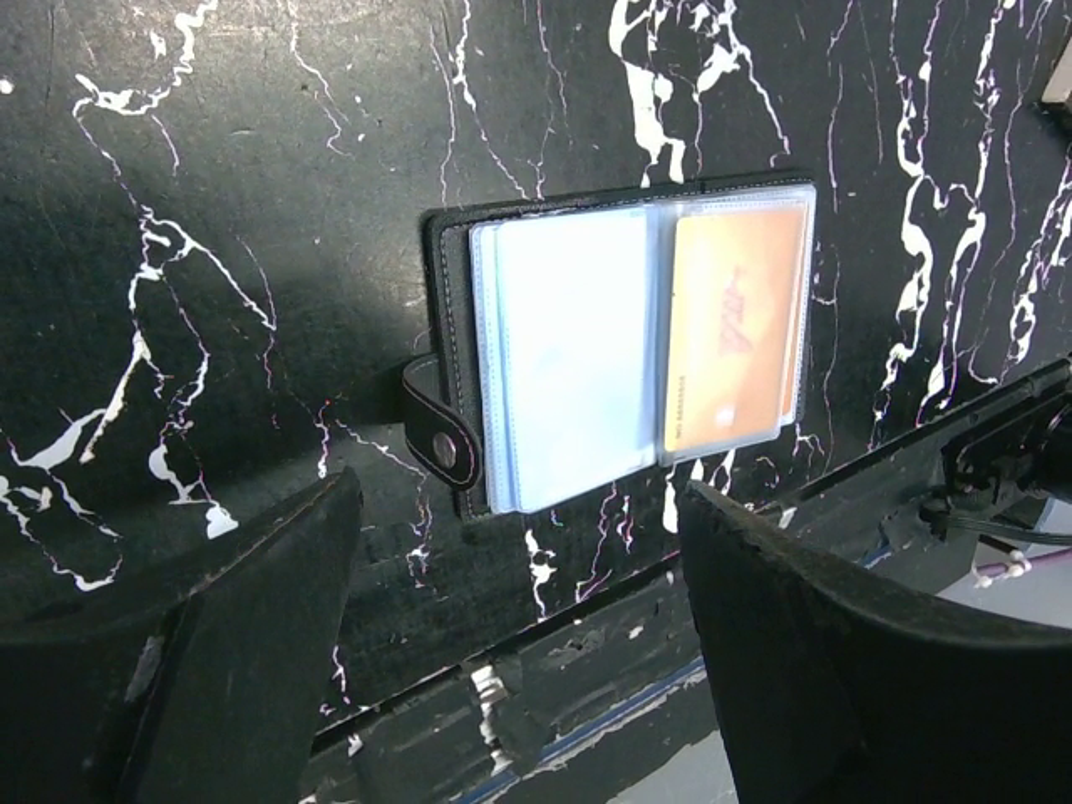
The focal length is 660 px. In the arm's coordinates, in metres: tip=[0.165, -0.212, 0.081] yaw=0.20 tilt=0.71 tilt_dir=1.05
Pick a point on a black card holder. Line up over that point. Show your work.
Black card holder: at (441, 381)
Where the gripper would land: (477, 456)
Error right in the image ~ 0.009 m (measured in the arm's xy plane; from this camera angle, the point appears left of the landing spot)
Error up in the image ~ 0.005 m
Image right, in the arm's axes = (cos(yaw), sin(yaw)) = (cos(0.20), sin(0.20)) = (0.980, 0.199)
Image up, in the arm's axes = (-sin(yaw), cos(yaw)) = (-0.199, 0.980)
Move = error right * image right + error up * image up = 0.009 * (0.980, 0.199) + 0.005 * (-0.199, 0.980) = (0.008, 0.007) m
Target = tip + move = (0.165, -0.212) + (0.008, 0.007) = (0.173, -0.205) m
Length of the move = sqrt(0.008**2 + 0.007**2) = 0.011 m
Already lined up (within 0.02 m)? 0.011 < 0.02, so yes
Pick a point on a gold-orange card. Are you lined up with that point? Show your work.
Gold-orange card: at (739, 258)
Where the gripper would land: (477, 456)
Error right in the image ~ 0.119 m
Error up in the image ~ 0.037 m
Image right, in the arm's axes = (cos(yaw), sin(yaw)) = (cos(0.20), sin(0.20)) = (0.980, 0.199)
Image up, in the arm's axes = (-sin(yaw), cos(yaw)) = (-0.199, 0.980)
Move = error right * image right + error up * image up = 0.119 * (0.980, 0.199) + 0.037 * (-0.199, 0.980) = (0.109, 0.060) m
Target = tip + move = (0.165, -0.212) + (0.109, 0.060) = (0.274, -0.152) m
Length of the move = sqrt(0.109**2 + 0.060**2) = 0.124 m
Lined up (within 0.02 m)? 0.124 >= 0.02, so no
